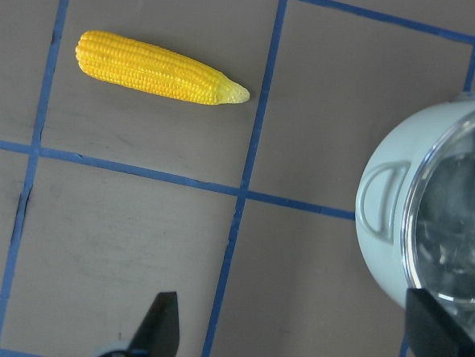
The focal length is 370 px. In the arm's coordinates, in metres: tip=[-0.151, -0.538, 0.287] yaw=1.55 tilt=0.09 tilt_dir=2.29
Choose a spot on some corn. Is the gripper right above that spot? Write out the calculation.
Corn: pixel (111, 58)
Where the gripper would land: (255, 202)
Offset right in the image ≈ -0.147 m
Offset up in the image ≈ 0.156 m
Image right, in the arm's axes = (cos(yaw), sin(yaw)) = (cos(1.55), sin(1.55)) = (0.021, 1.000)
Image up, in the arm's axes = (-sin(yaw), cos(yaw)) = (-1.000, 0.021)
Move = offset right · image right + offset up · image up = -0.147 · (0.021, 1.000) + 0.156 · (-1.000, 0.021) = (-0.159, -0.144) m
New position = tip + move = (-0.151, -0.538) + (-0.159, -0.144) = (-0.310, -0.682) m
Distance to move = √((-0.159)² + (-0.144)²) = 0.215 m
Lined up (within 0.02 m)? 0.215 ≥ 0.02, so no
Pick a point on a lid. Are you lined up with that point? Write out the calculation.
Lid: pixel (459, 224)
Where the gripper would land: (255, 202)
Offset right in the image ≈ 0.231 m
Offset up in the image ≈ -0.024 m
Image right, in the arm's axes = (cos(yaw), sin(yaw)) = (cos(1.55), sin(1.55)) = (0.021, 1.000)
Image up, in the arm's axes = (-sin(yaw), cos(yaw)) = (-1.000, 0.021)
Move = offset right · image right + offset up · image up = 0.231 · (0.021, 1.000) + (-0.024) · (-1.000, 0.021) = (0.029, 0.230) m
New position = tip + move = (-0.151, -0.538) + (0.029, 0.230) = (-0.122, -0.308) m
Distance to move = √(0.029² + 0.230²) = 0.232 m
Lined up (within 0.02 m)? 0.232 ≥ 0.02, so no
